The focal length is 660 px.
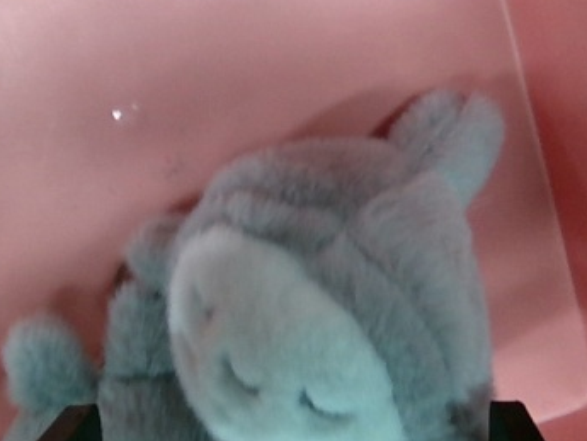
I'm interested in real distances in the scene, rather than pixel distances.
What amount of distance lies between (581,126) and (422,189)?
0.148 ft

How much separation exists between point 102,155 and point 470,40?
109 mm

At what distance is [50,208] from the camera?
7.81 inches

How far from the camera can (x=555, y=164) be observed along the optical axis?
182mm

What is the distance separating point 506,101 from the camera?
18.4cm

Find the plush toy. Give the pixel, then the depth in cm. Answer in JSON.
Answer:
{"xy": [319, 327], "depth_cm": 13.5}

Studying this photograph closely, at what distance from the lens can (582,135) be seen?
0.519 feet

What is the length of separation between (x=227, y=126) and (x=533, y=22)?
0.088m

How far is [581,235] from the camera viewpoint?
7.26 inches

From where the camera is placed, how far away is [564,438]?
0.741 ft

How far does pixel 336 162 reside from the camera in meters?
0.159

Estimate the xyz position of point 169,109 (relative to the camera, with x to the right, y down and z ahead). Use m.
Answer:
(-0.035, -0.031, 0.186)

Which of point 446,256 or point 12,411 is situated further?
point 12,411

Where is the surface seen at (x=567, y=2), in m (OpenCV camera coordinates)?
(0.061, -0.048, 0.138)

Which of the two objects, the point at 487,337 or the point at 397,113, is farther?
the point at 397,113

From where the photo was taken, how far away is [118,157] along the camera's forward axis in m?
0.192

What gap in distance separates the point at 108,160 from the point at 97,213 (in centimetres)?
1.7

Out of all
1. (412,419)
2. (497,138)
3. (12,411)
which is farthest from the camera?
(12,411)
